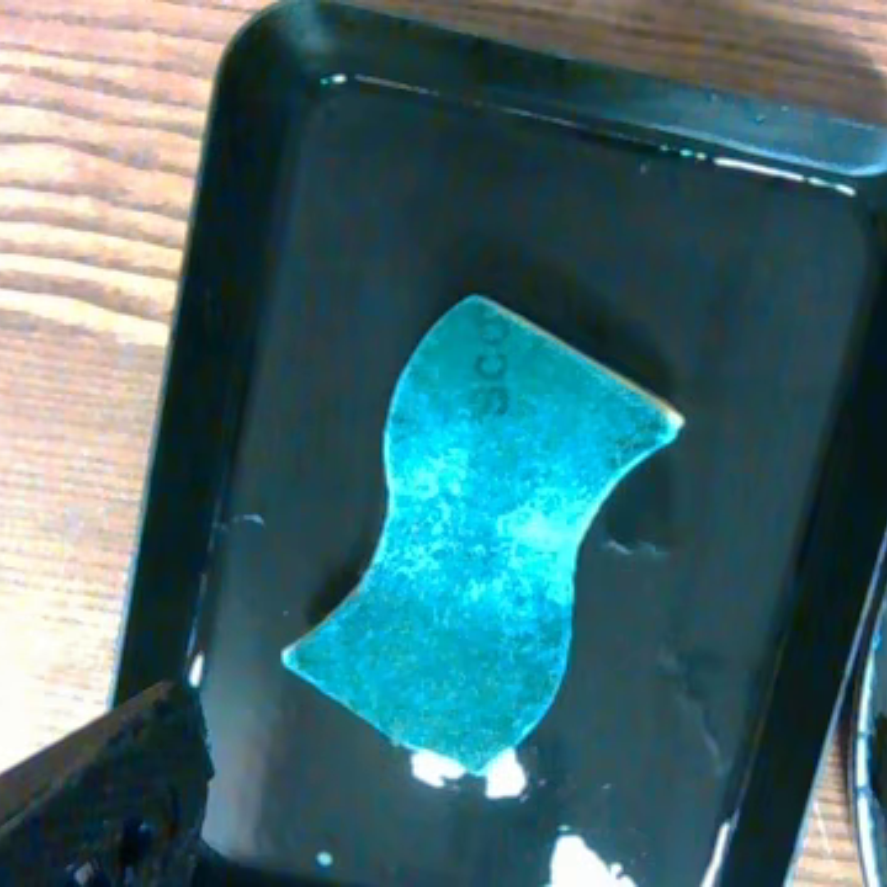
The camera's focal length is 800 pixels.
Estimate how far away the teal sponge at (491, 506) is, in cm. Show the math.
Real size ≈ 11.5 cm
Edge pixels: (384, 736), (567, 345)
Size in the image = √((567 - 384)² + (736 - 345)²) = 432 px
Distance = focal length × real size / size in the image = 800 × 11.5 / 432 = 21.3 cm
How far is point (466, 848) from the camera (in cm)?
25.2
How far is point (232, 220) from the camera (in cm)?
21.3
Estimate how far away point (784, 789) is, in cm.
23.1
